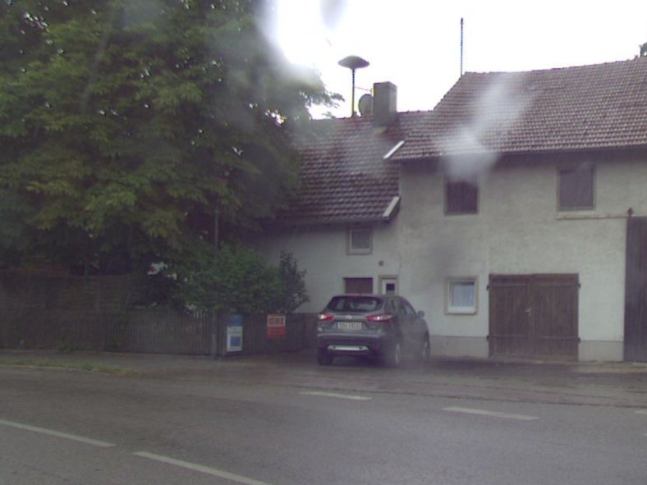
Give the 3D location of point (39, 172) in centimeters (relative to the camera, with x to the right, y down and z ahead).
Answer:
(-598, -143, 1906)

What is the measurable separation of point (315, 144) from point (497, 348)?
8011mm

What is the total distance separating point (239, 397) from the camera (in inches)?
509

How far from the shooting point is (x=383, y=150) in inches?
1040

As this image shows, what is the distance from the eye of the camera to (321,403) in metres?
11.8

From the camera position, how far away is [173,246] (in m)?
18.8

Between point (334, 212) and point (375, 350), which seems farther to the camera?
point (334, 212)

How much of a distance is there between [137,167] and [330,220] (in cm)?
511

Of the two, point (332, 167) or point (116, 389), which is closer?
point (116, 389)

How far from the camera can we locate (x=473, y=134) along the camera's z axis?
73.2 feet

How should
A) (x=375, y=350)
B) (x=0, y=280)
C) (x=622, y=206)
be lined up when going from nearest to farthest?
1. (x=375, y=350)
2. (x=622, y=206)
3. (x=0, y=280)

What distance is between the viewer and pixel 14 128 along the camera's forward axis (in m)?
18.9

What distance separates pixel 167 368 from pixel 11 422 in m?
7.88

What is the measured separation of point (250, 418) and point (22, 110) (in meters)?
11.0

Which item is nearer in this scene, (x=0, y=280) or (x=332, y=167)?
(x=332, y=167)

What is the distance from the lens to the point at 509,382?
1440 cm

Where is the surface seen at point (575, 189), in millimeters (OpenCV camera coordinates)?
(6443, -1332, 20299)

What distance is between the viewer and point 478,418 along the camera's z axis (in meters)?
9.78

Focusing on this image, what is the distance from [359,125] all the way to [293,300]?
9.33 metres

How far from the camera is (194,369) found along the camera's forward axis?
59.3 ft

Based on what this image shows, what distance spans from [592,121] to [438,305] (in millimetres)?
6294

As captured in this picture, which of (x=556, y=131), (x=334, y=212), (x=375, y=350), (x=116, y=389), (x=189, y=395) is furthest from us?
(x=334, y=212)

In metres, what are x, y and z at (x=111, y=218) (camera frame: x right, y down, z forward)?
(-4.46, -0.46, 18.76)
